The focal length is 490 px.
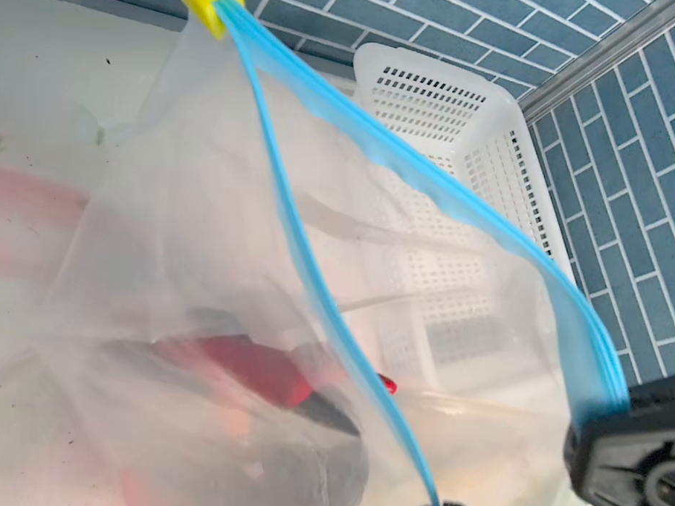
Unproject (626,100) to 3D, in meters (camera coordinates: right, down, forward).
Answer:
(0.442, -0.217, 0.669)

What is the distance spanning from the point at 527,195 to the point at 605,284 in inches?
9.87

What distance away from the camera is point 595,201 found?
71.9cm

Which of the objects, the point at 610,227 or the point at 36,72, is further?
the point at 610,227

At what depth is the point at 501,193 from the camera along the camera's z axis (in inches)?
23.98

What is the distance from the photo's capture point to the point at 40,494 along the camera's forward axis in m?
0.353

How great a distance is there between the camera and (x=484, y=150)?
0.627 metres

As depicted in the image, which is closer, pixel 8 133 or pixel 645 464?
pixel 645 464

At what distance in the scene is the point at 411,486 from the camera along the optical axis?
0.281 meters

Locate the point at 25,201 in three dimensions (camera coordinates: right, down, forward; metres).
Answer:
(-0.216, -0.035, 0.404)

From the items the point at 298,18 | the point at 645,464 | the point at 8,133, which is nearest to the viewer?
the point at 645,464

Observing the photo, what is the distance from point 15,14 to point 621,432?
510 mm

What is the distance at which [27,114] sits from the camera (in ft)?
1.391

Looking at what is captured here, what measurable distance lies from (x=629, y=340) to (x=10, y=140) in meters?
0.760

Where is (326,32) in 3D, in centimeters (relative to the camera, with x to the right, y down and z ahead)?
(-0.8, -24.1, 58.3)

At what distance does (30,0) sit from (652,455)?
52.7 centimetres

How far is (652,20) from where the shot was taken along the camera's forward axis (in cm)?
61.1

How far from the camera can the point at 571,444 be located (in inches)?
4.18

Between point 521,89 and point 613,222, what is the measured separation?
0.846ft

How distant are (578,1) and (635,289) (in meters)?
0.399

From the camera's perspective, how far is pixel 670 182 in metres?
0.619

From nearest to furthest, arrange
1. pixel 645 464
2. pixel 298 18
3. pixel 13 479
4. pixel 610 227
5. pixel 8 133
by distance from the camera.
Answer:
pixel 645 464 → pixel 13 479 → pixel 8 133 → pixel 298 18 → pixel 610 227

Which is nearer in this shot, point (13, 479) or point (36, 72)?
point (13, 479)
